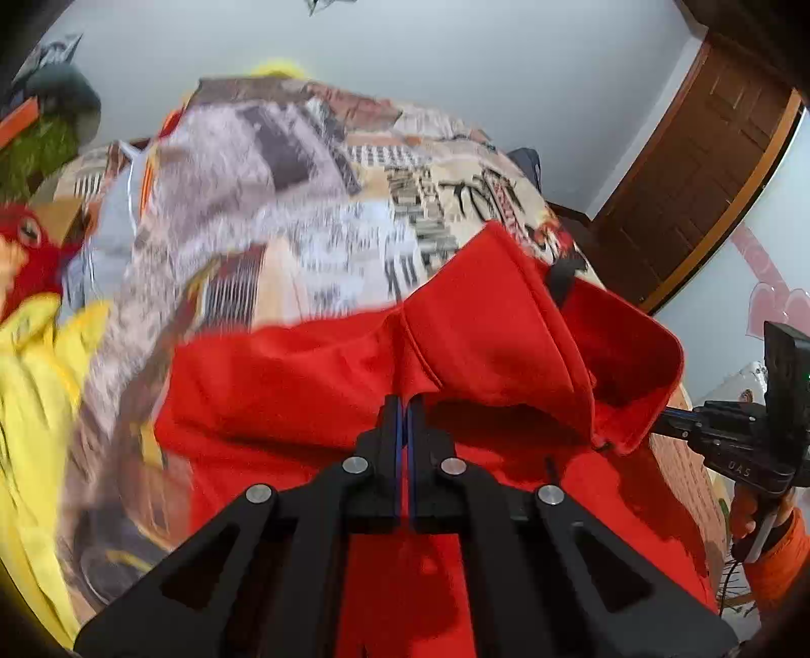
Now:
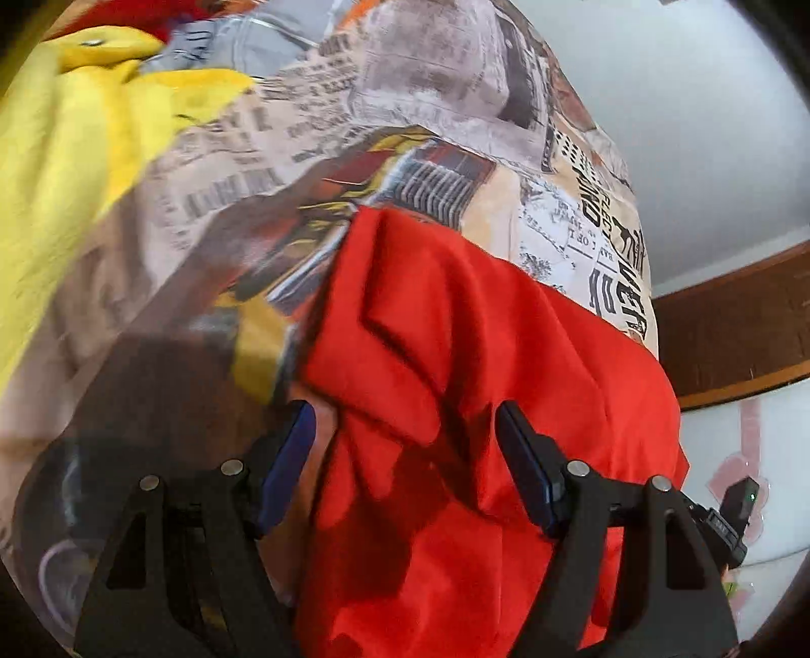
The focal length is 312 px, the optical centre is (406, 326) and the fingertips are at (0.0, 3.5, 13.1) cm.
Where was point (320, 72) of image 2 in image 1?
[145, 261]
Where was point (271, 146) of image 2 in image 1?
[134, 333]
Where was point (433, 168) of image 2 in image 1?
[223, 284]
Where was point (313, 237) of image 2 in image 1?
[160, 380]
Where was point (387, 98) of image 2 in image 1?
[193, 244]
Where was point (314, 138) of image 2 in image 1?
[156, 310]
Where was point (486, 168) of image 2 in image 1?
[257, 256]
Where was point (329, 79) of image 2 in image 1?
[152, 262]
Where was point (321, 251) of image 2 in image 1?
[164, 385]
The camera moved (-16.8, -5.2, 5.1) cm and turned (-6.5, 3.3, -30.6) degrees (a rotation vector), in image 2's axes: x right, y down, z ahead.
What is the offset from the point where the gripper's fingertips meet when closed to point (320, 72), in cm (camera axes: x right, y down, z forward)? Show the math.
In image 1: (145, 261)
Lens distortion: too large to triangulate
Depth: about 18.2 cm
Right of the camera: about -6.9 cm
Down from the camera: about -20.6 cm
From the fingertips = (right, down, depth) - fingertips = (-6.9, -20.6, 18.2) - (0.0, 3.5, 13.1) = (-6.9, -24.1, 5.1) cm
Between the fingers? no
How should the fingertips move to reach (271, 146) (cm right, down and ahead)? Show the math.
In image 1: (134, 333)
Lens distortion: too large to triangulate
Depth: about 15.2 cm
Right of the camera: about -8.1 cm
Down from the camera: about -10.9 cm
From the fingertips = (right, down, depth) - fingertips = (-8.1, -10.9, 15.2) - (0.0, 3.5, 13.1) = (-8.1, -14.4, 2.1) cm
Between the fingers? no
